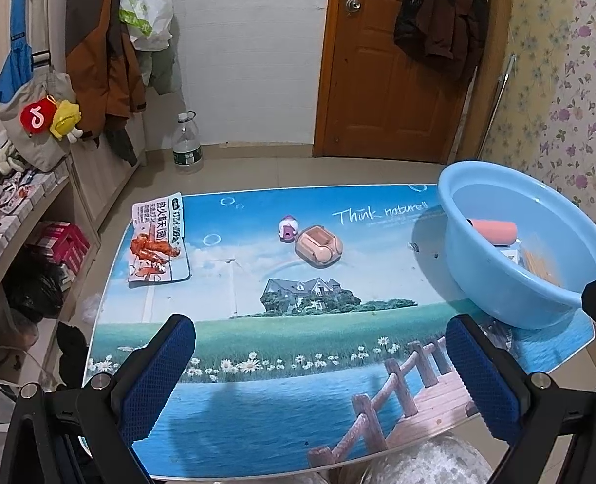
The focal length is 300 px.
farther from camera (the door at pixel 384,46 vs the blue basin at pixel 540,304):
the door
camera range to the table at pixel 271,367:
9.0 in
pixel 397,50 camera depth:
50.1 in
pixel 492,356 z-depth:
2.8 in
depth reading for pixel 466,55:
43.4 in
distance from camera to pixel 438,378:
8.5 in
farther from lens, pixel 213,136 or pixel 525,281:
pixel 213,136
